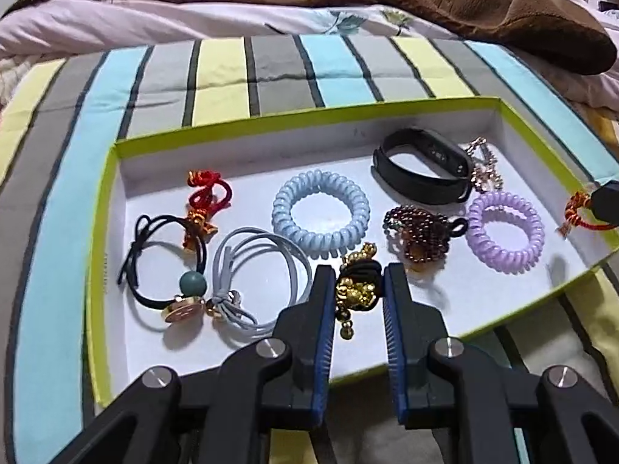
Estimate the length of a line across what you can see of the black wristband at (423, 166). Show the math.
Physical size: about 6.6 cm
Opposite edges: (384, 142), (469, 195)
Size in pixels = sqrt((469 - 384)^2 + (195 - 142)^2) = 100 px
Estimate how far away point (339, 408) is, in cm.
13.8
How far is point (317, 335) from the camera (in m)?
0.087
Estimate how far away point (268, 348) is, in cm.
7.9
